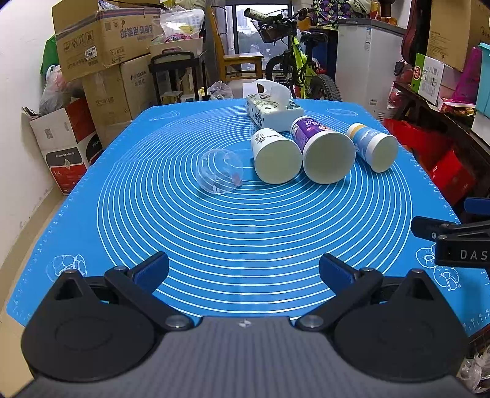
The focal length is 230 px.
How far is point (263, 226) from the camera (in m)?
0.268
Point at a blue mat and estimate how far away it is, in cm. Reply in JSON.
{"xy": [245, 233], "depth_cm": 26.1}
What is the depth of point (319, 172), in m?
0.307
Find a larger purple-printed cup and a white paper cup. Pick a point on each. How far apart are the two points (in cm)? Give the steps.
Larger purple-printed cup: pixel (325, 150), depth ≈ 28.9 cm
White paper cup: pixel (276, 156), depth ≈ 30.1 cm
Gap across the image ≈ 6.6 cm
Depth gap = 30.1 − 28.9 = 1.2 cm
Straight-line distance = √(gap across the image² + depth gap²) = √(6.6² + 1.2²) = 6.7 cm
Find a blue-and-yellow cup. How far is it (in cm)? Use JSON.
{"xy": [372, 147], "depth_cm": 31.1}
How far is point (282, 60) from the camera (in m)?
1.342
